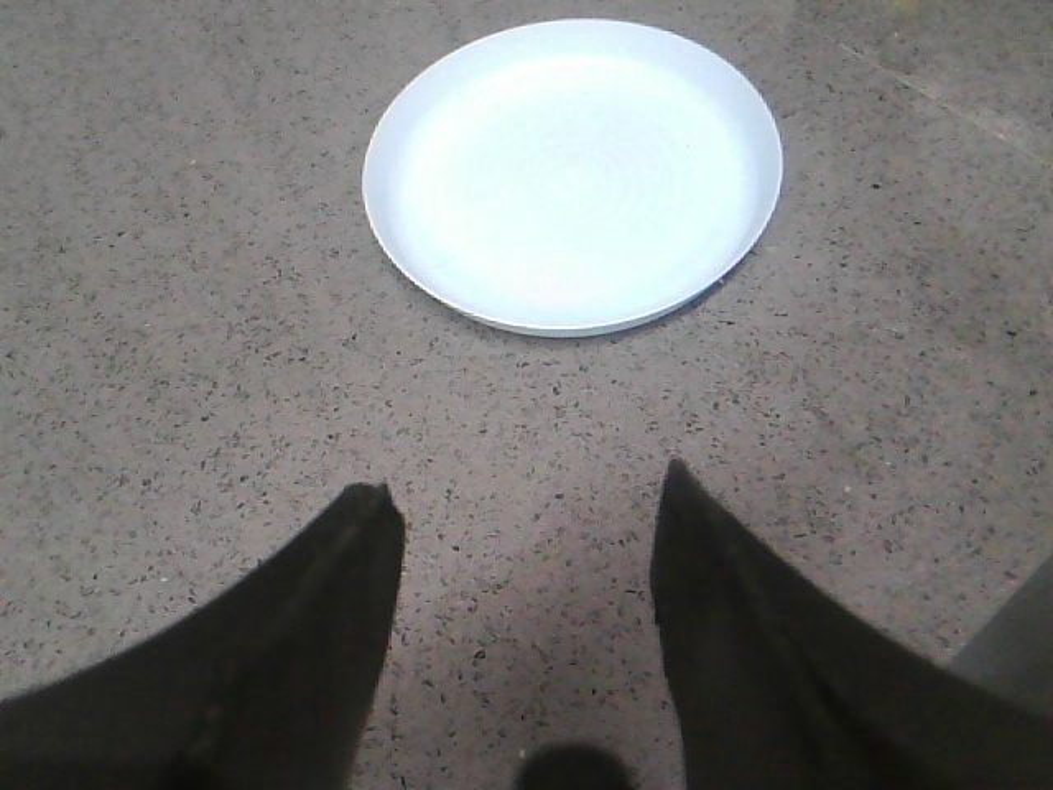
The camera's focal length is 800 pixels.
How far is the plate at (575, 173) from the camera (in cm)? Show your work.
True size ≈ 18.2 cm
Edge pixels: (362, 178), (782, 178)
Size in pixels = 782 - 362 = 420 px
Distance = focal length * true size / size in pixels = 800 * 18.2 / 420 = 34.7 cm
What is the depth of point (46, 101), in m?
0.441
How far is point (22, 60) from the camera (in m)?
0.463
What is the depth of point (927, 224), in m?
0.345
